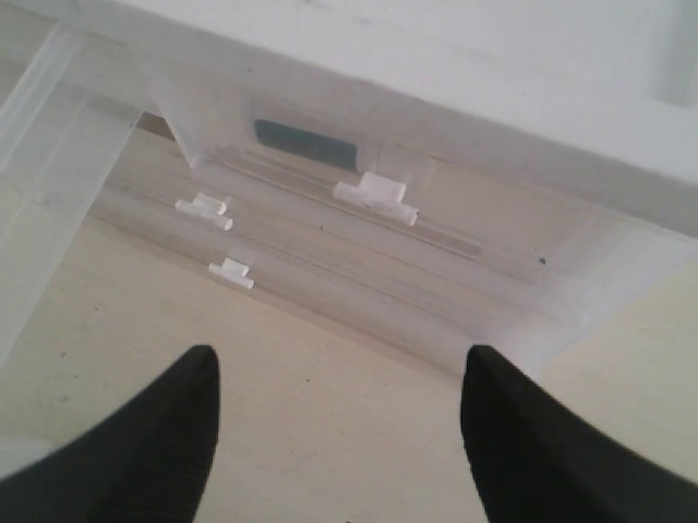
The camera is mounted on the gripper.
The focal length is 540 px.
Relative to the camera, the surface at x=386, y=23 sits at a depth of 13.4 centimeters.
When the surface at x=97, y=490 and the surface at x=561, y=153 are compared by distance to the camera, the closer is the surface at x=97, y=490.
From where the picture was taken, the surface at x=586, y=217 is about 14.1 centimeters away.
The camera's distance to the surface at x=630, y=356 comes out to 32.6 centimeters.
